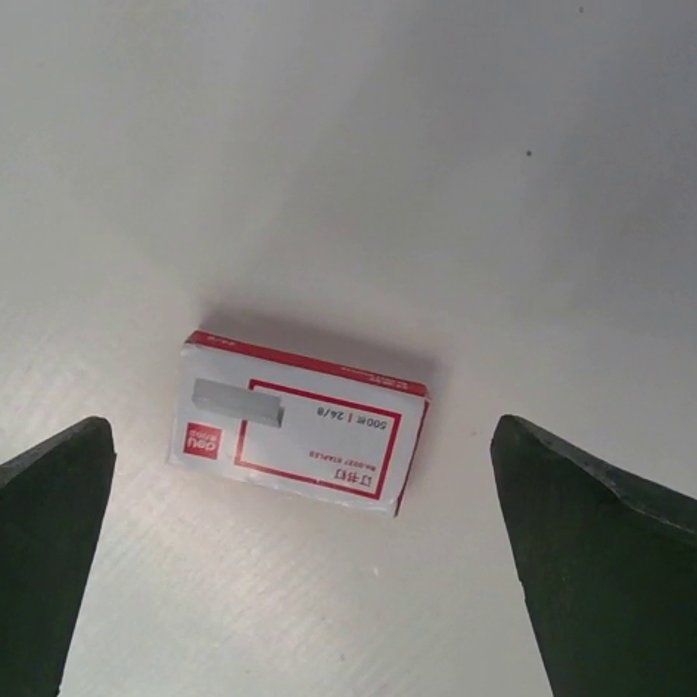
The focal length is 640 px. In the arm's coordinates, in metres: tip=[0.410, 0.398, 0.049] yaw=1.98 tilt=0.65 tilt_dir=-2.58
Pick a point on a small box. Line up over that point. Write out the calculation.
Small box: at (296, 423)
Going straight down, the gripper lands at: (314, 389)
Error right in the picture ≈ -0.004 m
Error up in the picture ≈ -0.010 m
Picture right, in the arm's axes = (cos(yaw), sin(yaw)) = (cos(1.98), sin(1.98)) = (-0.398, 0.917)
Picture up, in the arm's axes = (-sin(yaw), cos(yaw)) = (-0.917, -0.398)
Move = error right · picture right + error up · picture up = -0.004 · (-0.398, 0.917) + (-0.010) · (-0.917, -0.398) = (0.011, 0.000) m
Goal = tip + move = (0.410, 0.398) + (0.011, 0.000) = (0.421, 0.398) m
Distance to move = √(0.011² + 0.000²) = 0.011 m
Lined up before the move (within 0.02 m)? 0.011 < 0.02, so yes
